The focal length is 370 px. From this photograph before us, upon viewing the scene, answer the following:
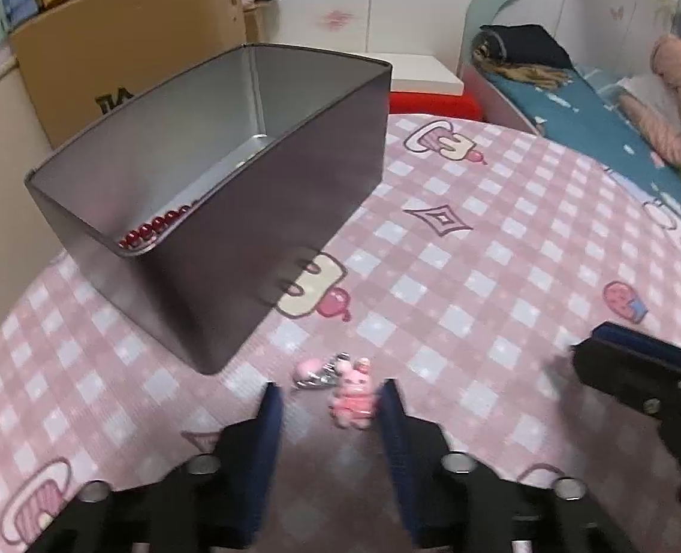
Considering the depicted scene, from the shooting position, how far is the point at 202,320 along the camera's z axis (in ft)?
0.352

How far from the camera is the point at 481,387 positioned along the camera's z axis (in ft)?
0.421

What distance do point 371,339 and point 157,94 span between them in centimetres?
14.9

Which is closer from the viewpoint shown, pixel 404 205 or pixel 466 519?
pixel 466 519

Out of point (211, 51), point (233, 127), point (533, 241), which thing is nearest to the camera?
point (533, 241)

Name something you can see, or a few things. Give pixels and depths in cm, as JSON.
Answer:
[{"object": "grey tin", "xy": [239, 244], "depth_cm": 11.0}, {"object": "checked tablecloth", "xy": [485, 292], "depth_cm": 15.5}]

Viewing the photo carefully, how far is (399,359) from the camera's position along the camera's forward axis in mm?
135

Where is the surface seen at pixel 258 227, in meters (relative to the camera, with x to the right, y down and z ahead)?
(-0.026, -0.016, 0.115)

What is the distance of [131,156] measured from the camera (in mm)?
151

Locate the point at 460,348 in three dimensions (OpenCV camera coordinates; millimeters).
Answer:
(47, 28, 138)

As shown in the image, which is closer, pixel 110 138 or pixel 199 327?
pixel 199 327

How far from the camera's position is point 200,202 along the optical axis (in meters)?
0.087

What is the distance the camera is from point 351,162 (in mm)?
156

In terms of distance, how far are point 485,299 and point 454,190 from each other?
7.3 cm

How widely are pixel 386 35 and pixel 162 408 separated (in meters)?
1.444

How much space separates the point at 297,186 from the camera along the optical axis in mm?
125

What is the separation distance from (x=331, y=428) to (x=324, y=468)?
0.014 meters

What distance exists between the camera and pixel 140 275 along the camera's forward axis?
0.083 meters
